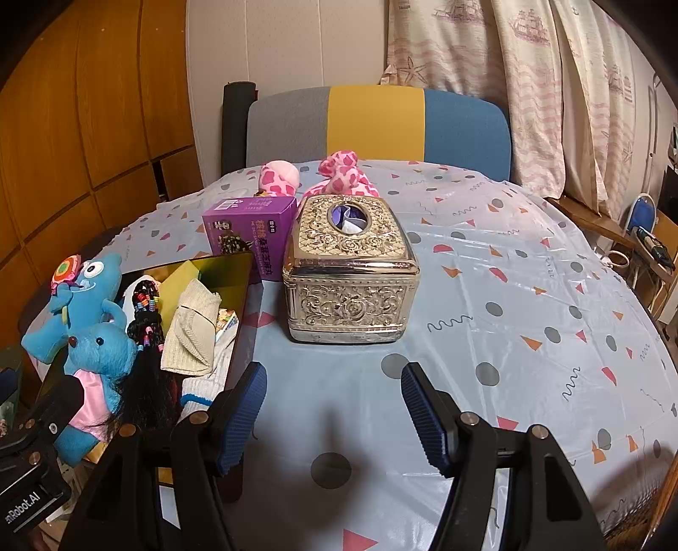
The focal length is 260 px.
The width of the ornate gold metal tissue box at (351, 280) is 11.6 centimeters.
